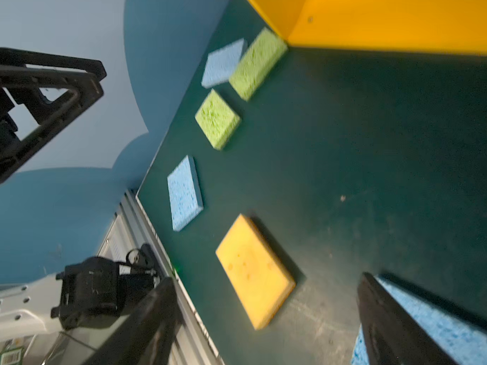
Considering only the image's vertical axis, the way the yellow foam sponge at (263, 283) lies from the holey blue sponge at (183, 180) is down.
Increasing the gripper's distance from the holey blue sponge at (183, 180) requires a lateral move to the right.
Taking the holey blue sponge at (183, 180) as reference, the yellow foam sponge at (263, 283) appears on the right side in the photo.
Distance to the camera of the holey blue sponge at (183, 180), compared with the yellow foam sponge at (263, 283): farther.
